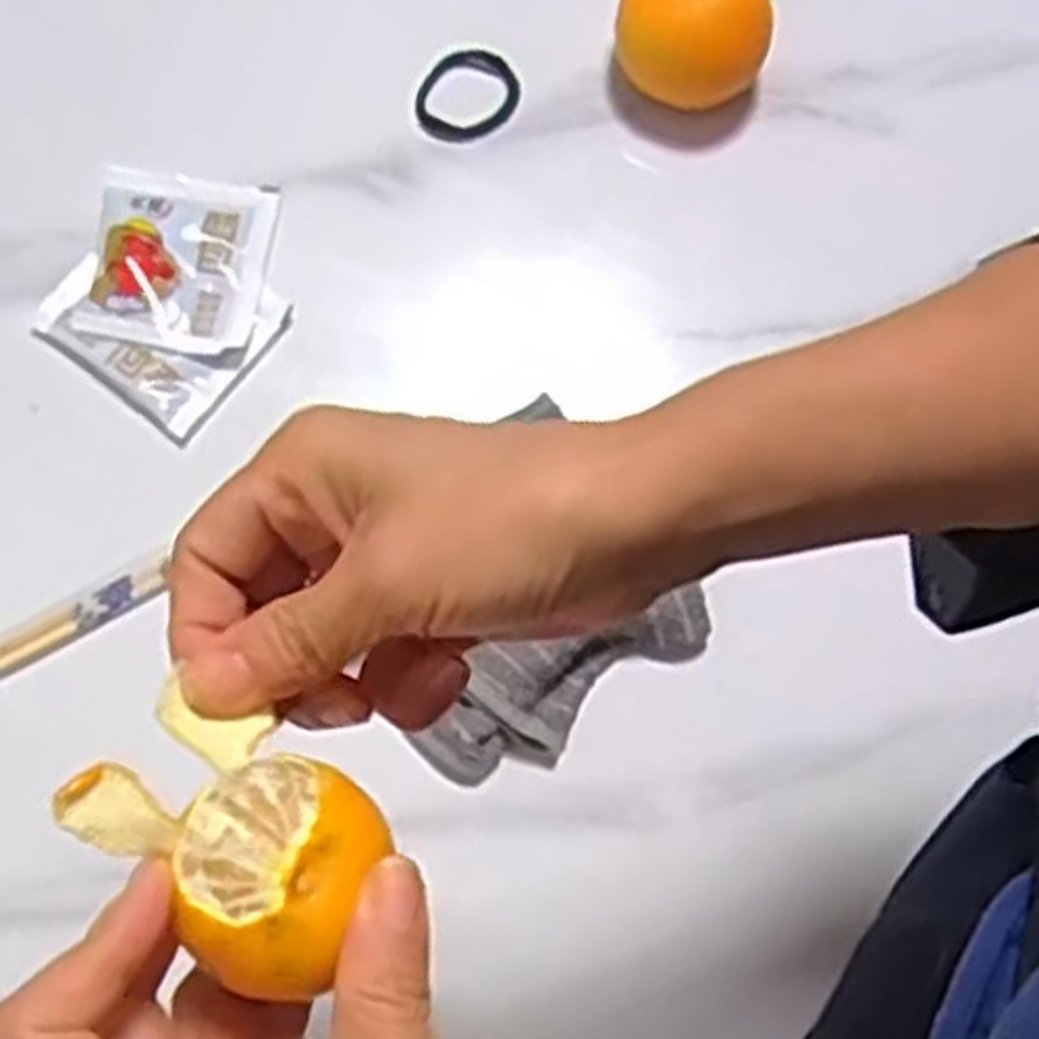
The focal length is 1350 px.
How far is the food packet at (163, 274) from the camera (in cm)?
59.5
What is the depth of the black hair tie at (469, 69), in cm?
62.7
